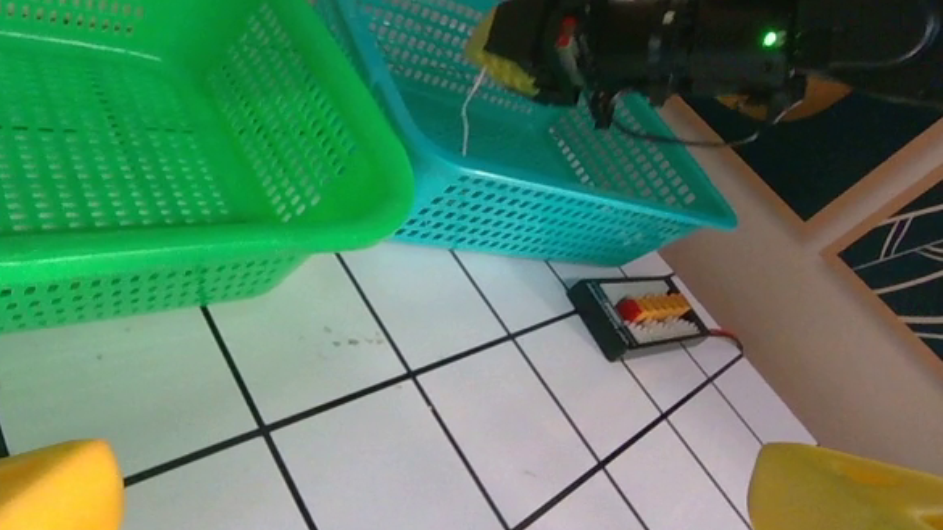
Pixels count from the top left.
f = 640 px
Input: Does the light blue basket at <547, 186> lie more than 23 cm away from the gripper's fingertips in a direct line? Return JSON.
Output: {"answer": true}
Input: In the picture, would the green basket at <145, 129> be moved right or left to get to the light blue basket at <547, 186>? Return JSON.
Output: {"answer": "right"}
